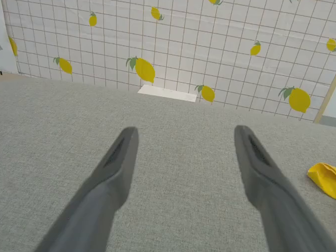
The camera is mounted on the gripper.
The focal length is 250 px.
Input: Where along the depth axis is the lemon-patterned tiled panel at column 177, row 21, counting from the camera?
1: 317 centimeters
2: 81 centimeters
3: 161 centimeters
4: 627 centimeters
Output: 2
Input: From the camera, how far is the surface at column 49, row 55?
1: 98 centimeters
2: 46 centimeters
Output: 1
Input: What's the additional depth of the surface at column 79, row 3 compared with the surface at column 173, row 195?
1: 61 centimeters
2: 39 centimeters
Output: 1
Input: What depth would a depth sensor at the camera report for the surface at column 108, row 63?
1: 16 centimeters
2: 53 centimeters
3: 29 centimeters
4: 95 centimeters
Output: 4
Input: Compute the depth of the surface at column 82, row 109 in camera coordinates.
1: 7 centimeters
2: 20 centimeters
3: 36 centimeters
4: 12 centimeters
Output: 3
